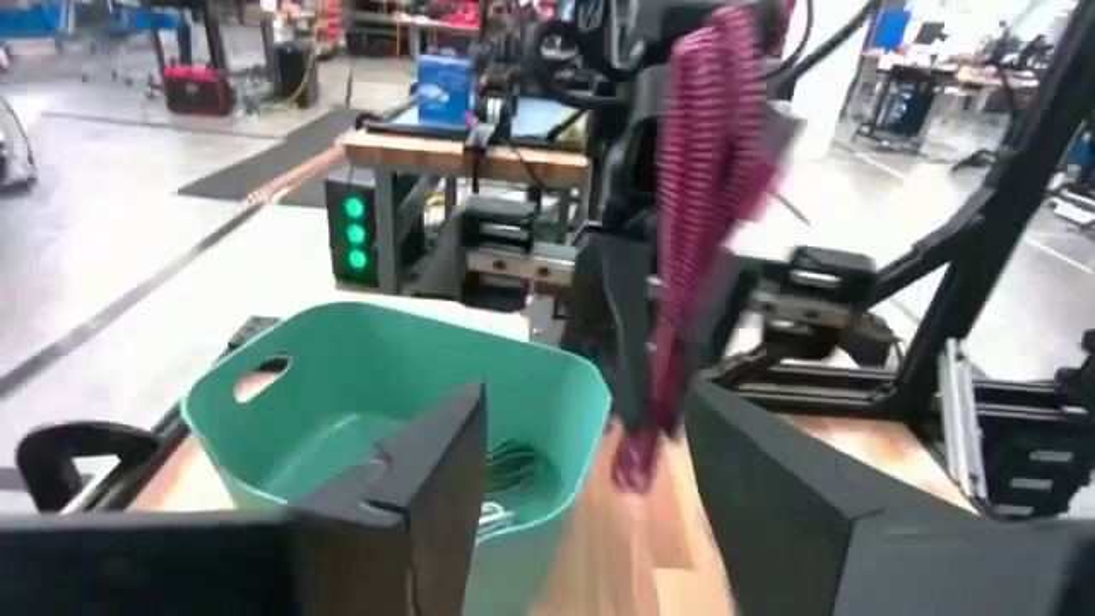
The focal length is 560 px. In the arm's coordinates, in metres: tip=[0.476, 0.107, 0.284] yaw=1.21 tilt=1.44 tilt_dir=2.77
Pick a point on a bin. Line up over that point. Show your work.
Bin: pixel (343, 370)
Where the gripper would land: below the picture
Error right in the picture ~ -0.180 m
Error up in the picture ~ 0.320 m
Picture right, in the arm's axes = (cos(yaw), sin(yaw)) = (cos(1.21), sin(1.21)) = (0.353, 0.936)
Picture up, in the arm's axes = (-sin(yaw), cos(yaw)) = (-0.936, 0.353)
Move = error right * picture right + error up * picture up = -0.180 * (0.353, 0.936) + 0.320 * (-0.936, 0.353) = (-0.363, -0.056) m
Target = tip + move = (0.476, 0.107) + (-0.363, -0.056) = (0.113, 0.051) m
Distance to move = sqrt((-0.363)**2 + (-0.056)**2) = 0.367 m
Already lined up (within 0.02 m)? 0.367 >= 0.02, so no
